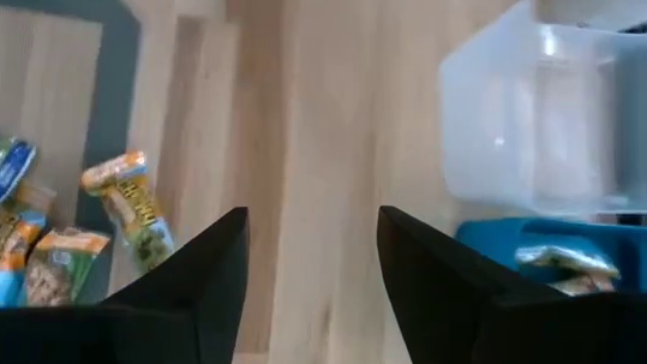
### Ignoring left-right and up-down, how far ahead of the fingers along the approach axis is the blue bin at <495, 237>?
About 135 millimetres, forward only.

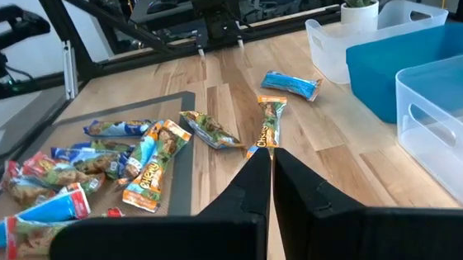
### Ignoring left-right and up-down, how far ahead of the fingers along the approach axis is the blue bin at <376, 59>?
About 318 millimetres, forward only.

